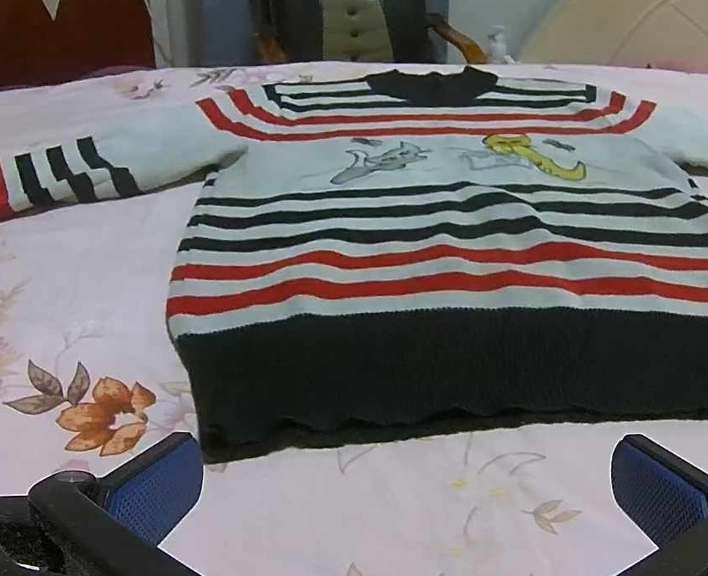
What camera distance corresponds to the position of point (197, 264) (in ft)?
1.347

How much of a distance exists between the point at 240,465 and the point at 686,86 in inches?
30.66

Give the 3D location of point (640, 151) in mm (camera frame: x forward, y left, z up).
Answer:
(546, -273, 132)

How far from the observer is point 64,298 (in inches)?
15.29

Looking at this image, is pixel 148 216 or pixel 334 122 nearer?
pixel 148 216

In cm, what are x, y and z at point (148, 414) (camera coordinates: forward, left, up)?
(30.9, 10.8, -6.5)

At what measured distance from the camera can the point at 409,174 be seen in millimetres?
512

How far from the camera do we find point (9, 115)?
0.686 metres

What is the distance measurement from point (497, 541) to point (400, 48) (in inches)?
63.06

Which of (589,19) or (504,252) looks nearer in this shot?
(504,252)

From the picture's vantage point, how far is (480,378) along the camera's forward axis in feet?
1.024

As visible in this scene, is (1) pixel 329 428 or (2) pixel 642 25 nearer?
(1) pixel 329 428

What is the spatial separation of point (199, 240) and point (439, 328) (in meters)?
0.188

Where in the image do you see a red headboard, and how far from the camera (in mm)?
[17, 4], 1643 mm

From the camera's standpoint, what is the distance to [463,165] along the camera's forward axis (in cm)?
52.0

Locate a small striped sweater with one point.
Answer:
(460, 247)

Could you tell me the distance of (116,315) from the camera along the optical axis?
0.375 metres

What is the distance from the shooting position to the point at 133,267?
41.8 centimetres

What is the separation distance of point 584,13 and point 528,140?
1520 millimetres
